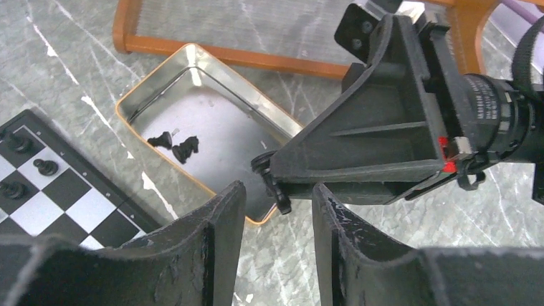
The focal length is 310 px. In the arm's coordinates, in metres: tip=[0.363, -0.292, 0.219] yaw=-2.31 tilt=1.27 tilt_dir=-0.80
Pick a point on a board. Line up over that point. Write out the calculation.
Board: pixel (73, 206)
Spot straight below the gripper: (278, 188)
Offset right in the picture: about -0.169 m
Offset up in the picture: about 0.019 m (measured in the arm's xy plane; from this camera angle, the point appears below the landing spot)
Picture right, in the arm's axes = (cos(yaw), sin(yaw)) = (cos(-2.31), sin(-2.31)) = (-0.674, -0.739)
Picture up, in the arm's axes = (-sin(yaw), cos(yaw)) = (0.739, -0.674)
Move = offset right * picture right + offset up * picture up = -0.169 * (-0.674, -0.739) + 0.019 * (0.739, -0.674) = (0.128, 0.112) m
Target = tip + move = (0.363, -0.292) + (0.128, 0.112) = (0.491, -0.180) m
Length of the move = sqrt(0.128^2 + 0.112^2) = 0.170 m
Lined up before the move (within 0.02 m)? 0.170 >= 0.02, so no
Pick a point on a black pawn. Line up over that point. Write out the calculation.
Black pawn: pixel (47, 168)
Spot straight below the gripper: (278, 188)
Offset right in the picture: about -0.196 m
Offset up in the picture: about 0.053 m
Picture right, in the arm's axes = (cos(yaw), sin(yaw)) = (cos(-2.31), sin(-2.31)) = (-0.674, -0.739)
Picture up, in the arm's axes = (-sin(yaw), cos(yaw)) = (0.739, -0.674)
Move = offset right * picture right + offset up * picture up = -0.196 * (-0.674, -0.739) + 0.053 * (0.739, -0.674) = (0.171, 0.109) m
Target = tip + move = (0.363, -0.292) + (0.171, 0.109) = (0.534, -0.183) m
Length of the move = sqrt(0.171^2 + 0.109^2) = 0.203 m
Lined up before the move (within 0.02 m)? 0.203 >= 0.02, so no
